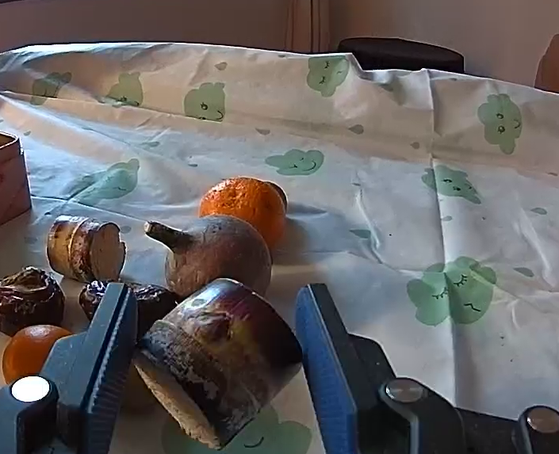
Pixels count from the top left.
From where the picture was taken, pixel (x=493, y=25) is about 215.0 centimetres away.
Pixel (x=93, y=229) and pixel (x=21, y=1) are 132.6 centimetres apart.
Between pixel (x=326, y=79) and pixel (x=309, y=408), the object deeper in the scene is pixel (x=326, y=79).
